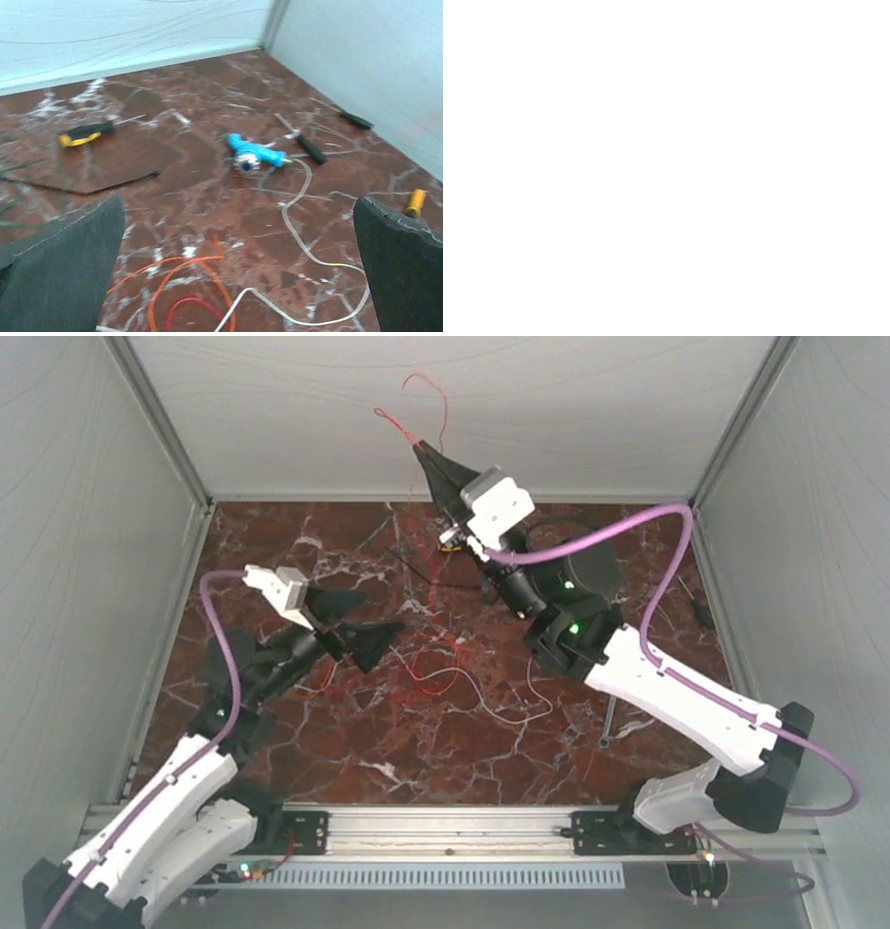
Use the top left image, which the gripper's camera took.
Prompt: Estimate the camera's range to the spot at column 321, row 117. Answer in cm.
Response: It's roughly 78.8 centimetres from the lens.

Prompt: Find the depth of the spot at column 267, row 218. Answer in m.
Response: It's 0.546 metres away.

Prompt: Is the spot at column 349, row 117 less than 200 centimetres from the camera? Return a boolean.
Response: true

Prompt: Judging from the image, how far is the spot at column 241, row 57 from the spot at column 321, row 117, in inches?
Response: Estimated: 9.6 inches.

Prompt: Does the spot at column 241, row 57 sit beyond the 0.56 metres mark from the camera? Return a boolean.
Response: true

